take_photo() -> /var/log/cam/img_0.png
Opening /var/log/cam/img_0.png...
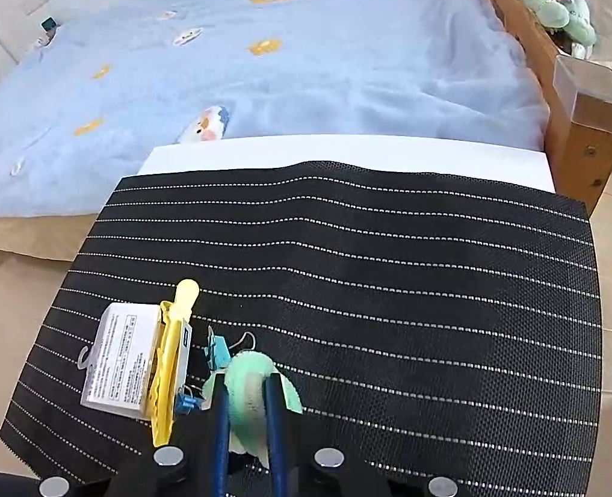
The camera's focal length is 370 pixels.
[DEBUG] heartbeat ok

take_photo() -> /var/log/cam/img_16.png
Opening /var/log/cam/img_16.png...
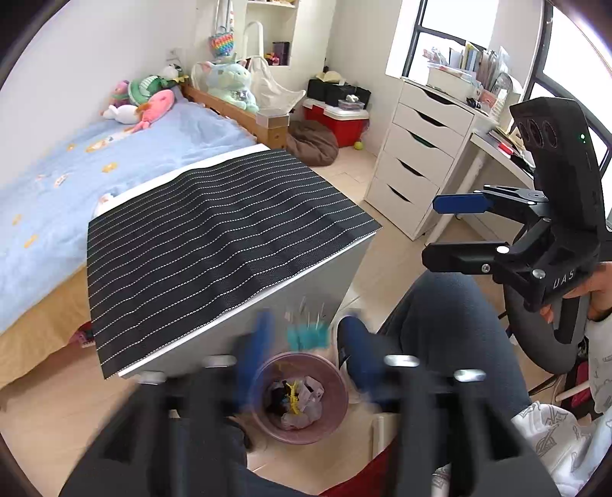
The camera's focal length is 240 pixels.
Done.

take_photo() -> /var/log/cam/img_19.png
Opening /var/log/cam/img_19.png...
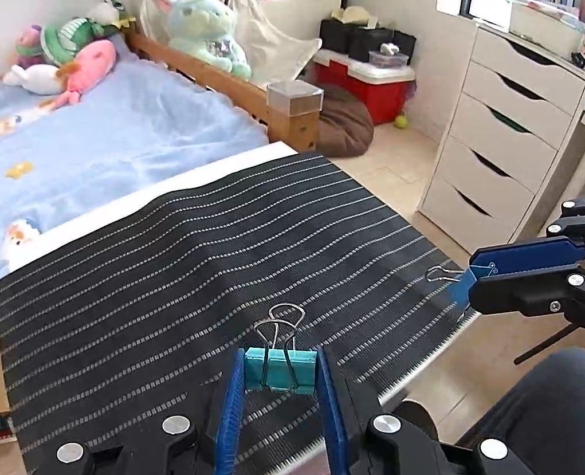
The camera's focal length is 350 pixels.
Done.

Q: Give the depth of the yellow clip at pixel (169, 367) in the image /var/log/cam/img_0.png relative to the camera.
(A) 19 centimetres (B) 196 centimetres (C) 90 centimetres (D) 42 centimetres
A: A
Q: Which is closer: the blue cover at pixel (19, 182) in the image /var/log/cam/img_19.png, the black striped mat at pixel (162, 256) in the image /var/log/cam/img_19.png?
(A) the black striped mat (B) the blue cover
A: A
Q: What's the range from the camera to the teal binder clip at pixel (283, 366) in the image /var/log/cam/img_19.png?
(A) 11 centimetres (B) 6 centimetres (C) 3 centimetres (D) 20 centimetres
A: A
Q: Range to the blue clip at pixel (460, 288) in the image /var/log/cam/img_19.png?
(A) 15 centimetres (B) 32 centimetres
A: A
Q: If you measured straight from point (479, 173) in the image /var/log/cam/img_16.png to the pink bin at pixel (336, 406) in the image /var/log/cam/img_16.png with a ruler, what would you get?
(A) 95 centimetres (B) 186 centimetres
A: A
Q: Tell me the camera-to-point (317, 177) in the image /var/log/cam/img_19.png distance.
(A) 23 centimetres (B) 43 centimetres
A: B
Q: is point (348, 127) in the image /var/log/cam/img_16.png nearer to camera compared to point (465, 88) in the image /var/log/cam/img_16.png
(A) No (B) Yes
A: A
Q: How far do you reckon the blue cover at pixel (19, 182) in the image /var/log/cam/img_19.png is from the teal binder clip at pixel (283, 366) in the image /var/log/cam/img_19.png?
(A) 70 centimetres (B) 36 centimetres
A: A
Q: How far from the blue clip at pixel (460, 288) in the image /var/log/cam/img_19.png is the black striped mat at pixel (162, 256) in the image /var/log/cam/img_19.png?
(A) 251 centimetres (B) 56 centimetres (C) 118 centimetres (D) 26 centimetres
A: D
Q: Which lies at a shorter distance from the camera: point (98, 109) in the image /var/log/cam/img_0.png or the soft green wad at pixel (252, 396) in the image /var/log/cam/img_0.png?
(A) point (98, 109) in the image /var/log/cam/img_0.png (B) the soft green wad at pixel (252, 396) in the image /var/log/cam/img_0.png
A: B
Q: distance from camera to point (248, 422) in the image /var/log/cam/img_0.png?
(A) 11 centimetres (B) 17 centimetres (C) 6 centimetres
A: A
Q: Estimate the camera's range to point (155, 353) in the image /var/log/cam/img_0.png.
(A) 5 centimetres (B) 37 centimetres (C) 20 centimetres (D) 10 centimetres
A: C
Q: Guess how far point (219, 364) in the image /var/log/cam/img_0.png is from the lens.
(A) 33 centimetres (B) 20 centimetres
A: B
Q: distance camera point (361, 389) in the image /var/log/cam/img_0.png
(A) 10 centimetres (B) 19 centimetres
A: B
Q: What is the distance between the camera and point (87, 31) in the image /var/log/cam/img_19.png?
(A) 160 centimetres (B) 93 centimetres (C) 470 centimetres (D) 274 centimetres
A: B
